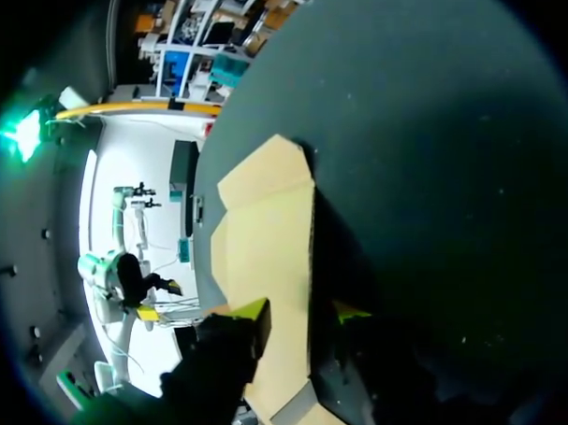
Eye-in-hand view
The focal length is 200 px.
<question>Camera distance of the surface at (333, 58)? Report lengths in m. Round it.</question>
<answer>0.11</answer>
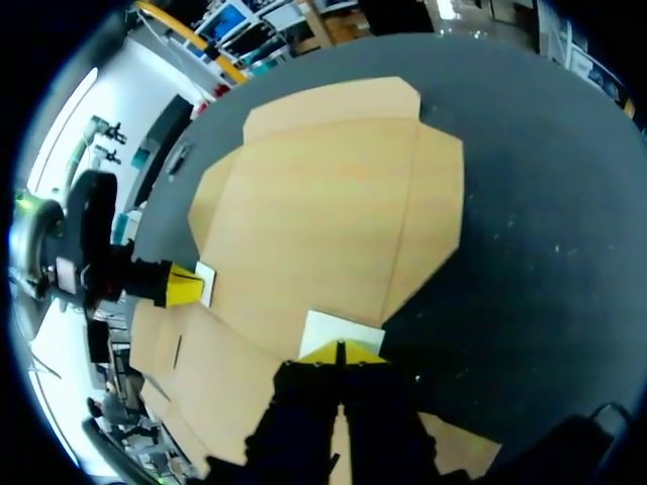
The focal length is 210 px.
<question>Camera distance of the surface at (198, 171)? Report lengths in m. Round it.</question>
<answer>0.26</answer>
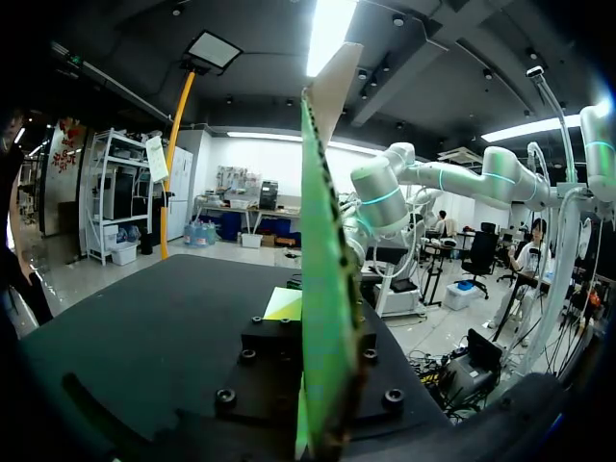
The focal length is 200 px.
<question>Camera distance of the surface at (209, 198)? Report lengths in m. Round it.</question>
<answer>4.21</answer>
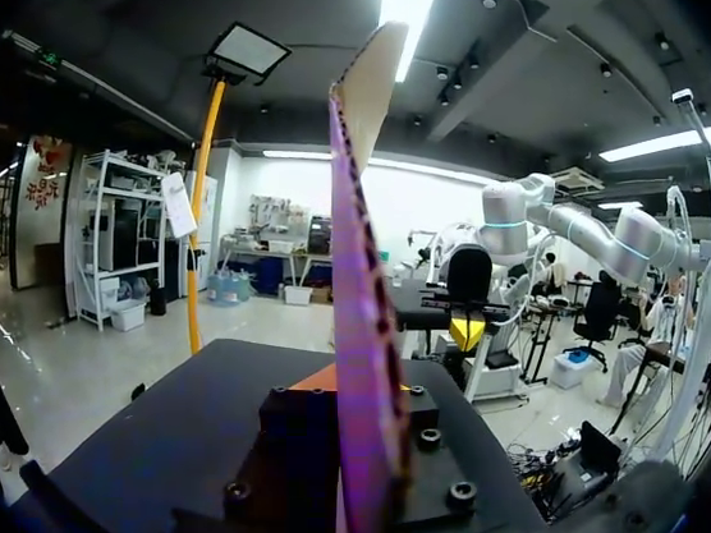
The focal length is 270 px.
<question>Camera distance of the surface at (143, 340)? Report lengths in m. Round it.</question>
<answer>1.90</answer>
